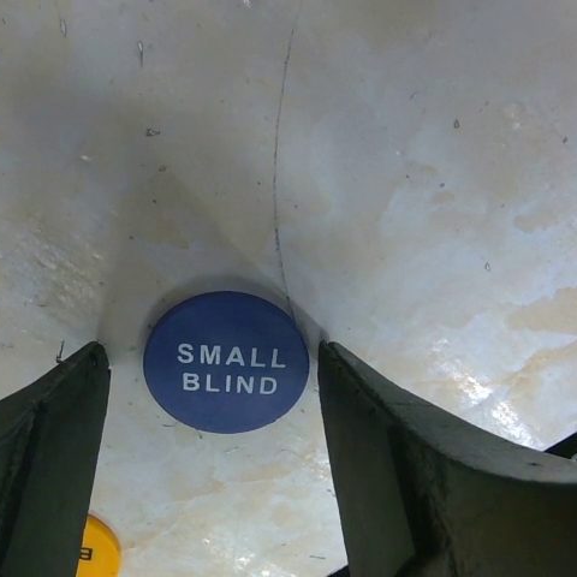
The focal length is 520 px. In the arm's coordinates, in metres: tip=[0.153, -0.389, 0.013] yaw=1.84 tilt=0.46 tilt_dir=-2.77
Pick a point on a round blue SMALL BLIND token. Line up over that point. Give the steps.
Round blue SMALL BLIND token: at (227, 361)
Going straight down, the gripper lands at: (212, 355)
Offset right in the picture ≈ 0.005 m
Offset up in the picture ≈ -0.001 m
Picture right, in the arm's axes = (cos(yaw), sin(yaw)) = (cos(1.84), sin(1.84)) = (-0.266, 0.964)
Picture up, in the arm's axes = (-sin(yaw), cos(yaw)) = (-0.964, -0.266)
Move = offset right × picture right + offset up × picture up = 0.005 × (-0.266, 0.964) + (-0.001) × (-0.964, -0.266) = (0.000, 0.005) m
Target = tip + move = (0.153, -0.389) + (0.000, 0.005) = (0.153, -0.384) m
Length of the move = √(0.000² + 0.005²) = 0.005 m
Lined up before the move (within 0.02 m)? 0.005 < 0.02, so yes
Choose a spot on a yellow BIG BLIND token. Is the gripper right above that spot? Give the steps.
Yellow BIG BLIND token: at (100, 547)
Going straight down, the gripper lands at: (212, 355)
Offset right in the picture ≈ -0.040 m
Offset up in the picture ≈ -0.083 m
Picture right, in the arm's axes = (cos(yaw), sin(yaw)) = (cos(1.84), sin(1.84)) = (-0.266, 0.964)
Picture up, in the arm's axes = (-sin(yaw), cos(yaw)) = (-0.964, -0.266)
Move = offset right × picture right + offset up × picture up = -0.040 × (-0.266, 0.964) + (-0.083) × (-0.964, -0.266) = (0.091, -0.016) m
Target = tip + move = (0.153, -0.389) + (0.091, -0.016) = (0.244, -0.405) m
Length of the move = √(0.091² + (-0.016)²) = 0.092 m
Lined up (within 0.02 m)? 0.092 ≥ 0.02, so no
